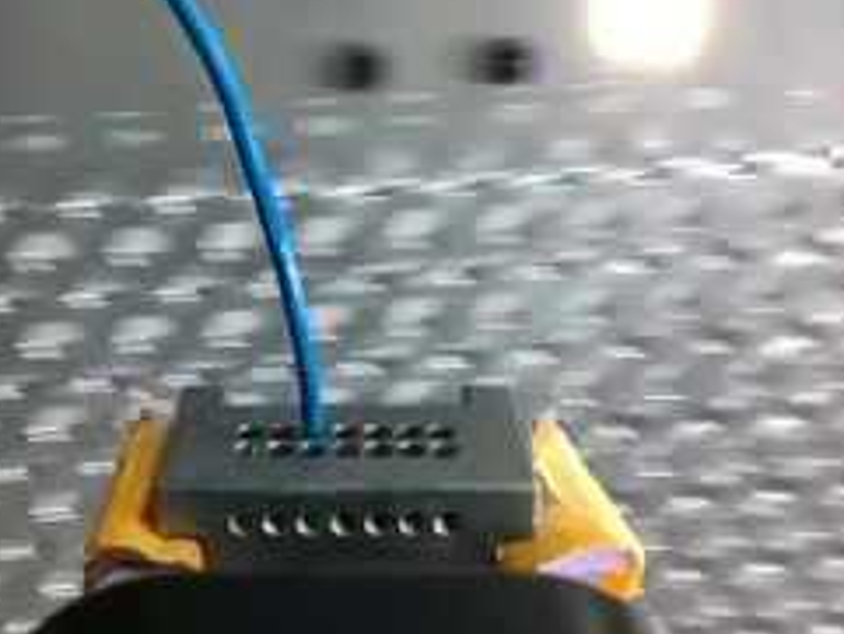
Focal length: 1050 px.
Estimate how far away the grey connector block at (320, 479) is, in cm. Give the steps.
Actual size ≈ 4.0 cm
Endpoints: (159, 479), (534, 479)
Apparent size = 534 - 159 = 375 px
Distance from the camera = focal length * actual size / apparent size = 1050 * 4.0 / 375 = 11.2 cm
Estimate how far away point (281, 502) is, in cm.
11.1
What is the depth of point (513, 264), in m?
0.23
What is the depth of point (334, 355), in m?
0.24
